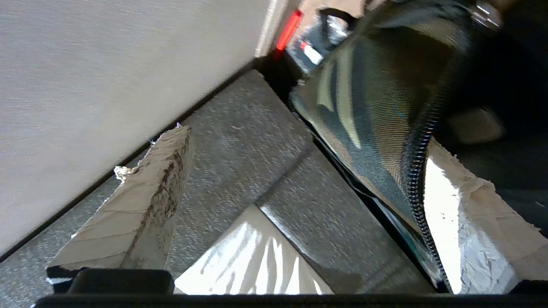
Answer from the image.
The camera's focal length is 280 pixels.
whether point (103, 129) is farther from the viewer than point (313, 203)
=> No
whether point (22, 72) is farther from the viewer than point (334, 238)
=> No
Say how far point (103, 129) is from point (261, 133). Report lengths in millimetres. A rough figure will do. Number only.
=> 328
Say whether point (261, 133) is located less than 300 mm from the camera that shot this.
=> No
Compute the depth of point (333, 196) in camera coordinates. Report lengths in millimetres. A rough figure will do. Number only.
=> 714
What's the depth of point (304, 152) in this frame in millimetres? A rough figure will do. Number only.
=> 699
